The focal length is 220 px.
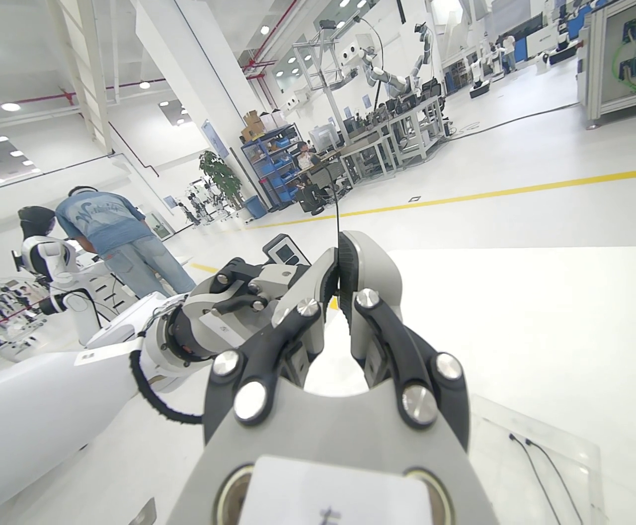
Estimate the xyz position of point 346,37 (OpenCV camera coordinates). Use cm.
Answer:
(17.8, -393.0, 419.4)

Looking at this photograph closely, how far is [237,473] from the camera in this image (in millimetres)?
47

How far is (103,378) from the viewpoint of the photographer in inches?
6.75

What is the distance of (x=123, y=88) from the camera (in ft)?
17.150

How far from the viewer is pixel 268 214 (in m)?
5.384

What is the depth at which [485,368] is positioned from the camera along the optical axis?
0.291 meters

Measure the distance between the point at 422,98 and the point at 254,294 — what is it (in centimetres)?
449.3

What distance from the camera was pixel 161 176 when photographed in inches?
225.72

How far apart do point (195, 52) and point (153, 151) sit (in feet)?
9.728

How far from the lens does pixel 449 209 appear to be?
80.70 inches

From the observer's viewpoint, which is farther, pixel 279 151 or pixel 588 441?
pixel 279 151

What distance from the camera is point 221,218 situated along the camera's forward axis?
5.858m

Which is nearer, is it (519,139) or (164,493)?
(164,493)

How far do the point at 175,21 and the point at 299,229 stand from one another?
4.035 meters

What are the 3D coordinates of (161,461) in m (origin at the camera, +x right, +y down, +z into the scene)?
(-0.898, 1.104, 1.132)

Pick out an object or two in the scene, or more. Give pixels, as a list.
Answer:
- clear flat tray (504,464)
- zip tie (337,218)

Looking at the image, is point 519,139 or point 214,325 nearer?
point 214,325

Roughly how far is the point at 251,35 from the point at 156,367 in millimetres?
7492
